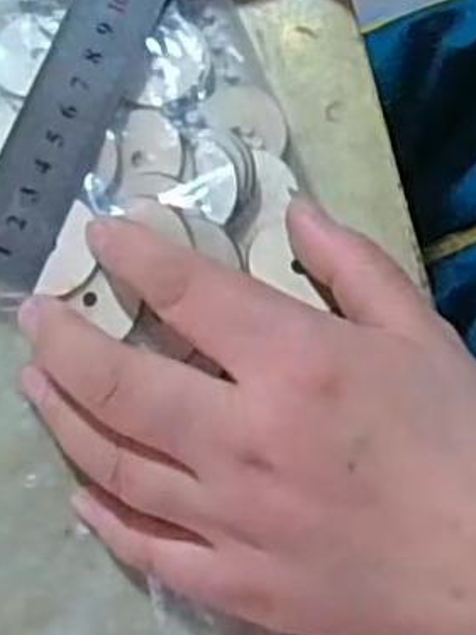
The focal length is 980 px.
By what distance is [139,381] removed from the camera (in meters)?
0.274

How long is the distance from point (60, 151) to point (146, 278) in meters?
0.060

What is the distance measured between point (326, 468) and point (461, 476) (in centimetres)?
3.5

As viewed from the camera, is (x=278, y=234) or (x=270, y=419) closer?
(x=270, y=419)

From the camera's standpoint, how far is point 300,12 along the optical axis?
13.32 inches

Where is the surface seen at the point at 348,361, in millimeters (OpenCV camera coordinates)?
(29, 11, 265)

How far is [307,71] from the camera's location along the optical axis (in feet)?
1.107

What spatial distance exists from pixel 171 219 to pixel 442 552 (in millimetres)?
127

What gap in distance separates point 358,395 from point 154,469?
0.063m

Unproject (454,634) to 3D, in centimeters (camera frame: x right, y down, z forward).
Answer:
(5.8, 8.4, 27.3)

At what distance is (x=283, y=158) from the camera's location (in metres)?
0.329

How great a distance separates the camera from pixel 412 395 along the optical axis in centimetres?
26.6

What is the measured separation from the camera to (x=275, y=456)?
10.51 inches

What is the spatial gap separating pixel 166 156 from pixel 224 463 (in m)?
0.102

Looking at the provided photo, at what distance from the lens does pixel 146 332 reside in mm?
314

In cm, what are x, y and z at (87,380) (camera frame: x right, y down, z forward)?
(-4.2, 1.7, 27.7)

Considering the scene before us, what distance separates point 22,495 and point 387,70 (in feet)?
0.997

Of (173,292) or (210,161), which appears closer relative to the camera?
(173,292)

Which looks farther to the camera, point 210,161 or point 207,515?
point 210,161

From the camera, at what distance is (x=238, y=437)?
270 mm

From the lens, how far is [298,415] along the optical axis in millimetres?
263
